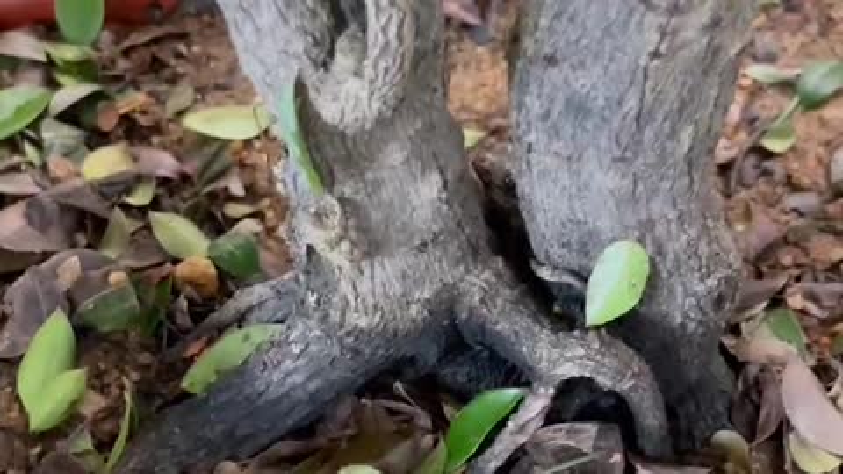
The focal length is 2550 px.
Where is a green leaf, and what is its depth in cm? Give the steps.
Pixel: (297, 139)
Endpoints: (283, 88), (315, 193)
Span in pixels = sqrt((315 - 283)^2 + (193 - 88)^2) = 110 px
Physical span ≈ 3.8 cm
Depth = focal length * physical span / span in pixels = 2550 * 3.8 / 110 = 88.1 cm
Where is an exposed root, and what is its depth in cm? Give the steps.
Pixel: (562, 355)
Endpoints: (464, 294), (666, 418)
Span in pixels = sqrt((666 - 464)^2 + (418 - 294)^2) = 237 px
Physical span ≈ 9.2 cm
Depth = focal length * physical span / span in pixels = 2550 * 9.2 / 237 = 99.0 cm
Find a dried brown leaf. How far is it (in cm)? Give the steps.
Pixel: (157, 162)
Endpoints: (132, 151), (181, 172)
Span in pixels = sqrt((181 - 132)^2 + (172 - 151)^2) = 53 px
Physical span ≈ 2.4 cm
Depth = focal length * physical span / span in pixels = 2550 * 2.4 / 53 = 115.5 cm
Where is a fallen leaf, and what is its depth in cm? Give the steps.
Pixel: (227, 355)
Endpoints: (181, 387), (281, 325)
Span in pixels = sqrt((281 - 181)^2 + (387 - 325)^2) = 118 px
Physical span ≈ 4.8 cm
Depth = focal length * physical span / span in pixels = 2550 * 4.8 / 118 = 103.7 cm
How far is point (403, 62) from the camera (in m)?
0.889
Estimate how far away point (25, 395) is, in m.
1.024
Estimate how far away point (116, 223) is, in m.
1.109
